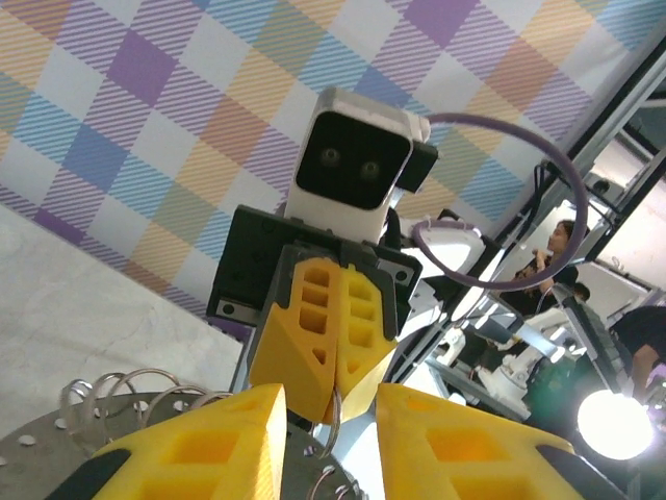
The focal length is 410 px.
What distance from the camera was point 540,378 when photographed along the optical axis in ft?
4.101

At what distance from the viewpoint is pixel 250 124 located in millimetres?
701

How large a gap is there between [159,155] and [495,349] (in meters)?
1.180

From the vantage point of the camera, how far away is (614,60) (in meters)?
0.686

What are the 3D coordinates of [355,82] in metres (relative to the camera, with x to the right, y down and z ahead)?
(0.047, -0.283, 0.685)

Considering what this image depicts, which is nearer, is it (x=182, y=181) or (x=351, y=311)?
(x=351, y=311)

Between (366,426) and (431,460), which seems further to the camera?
(366,426)

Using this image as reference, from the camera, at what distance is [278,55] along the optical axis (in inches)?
26.34

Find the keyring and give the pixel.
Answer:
[335, 411]

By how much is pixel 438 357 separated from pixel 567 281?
66.8 cm

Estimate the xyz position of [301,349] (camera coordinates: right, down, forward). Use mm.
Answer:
(-9, 33, 137)

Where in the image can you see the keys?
[126,389]

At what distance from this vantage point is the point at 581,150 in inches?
27.57

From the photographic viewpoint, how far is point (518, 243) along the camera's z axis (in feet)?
2.429

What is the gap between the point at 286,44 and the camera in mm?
664

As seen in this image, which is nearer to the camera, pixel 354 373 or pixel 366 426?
pixel 354 373

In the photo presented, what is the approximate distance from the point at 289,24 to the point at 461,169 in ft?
1.248

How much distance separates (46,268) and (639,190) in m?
0.856

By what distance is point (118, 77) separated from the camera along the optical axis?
67.4 cm
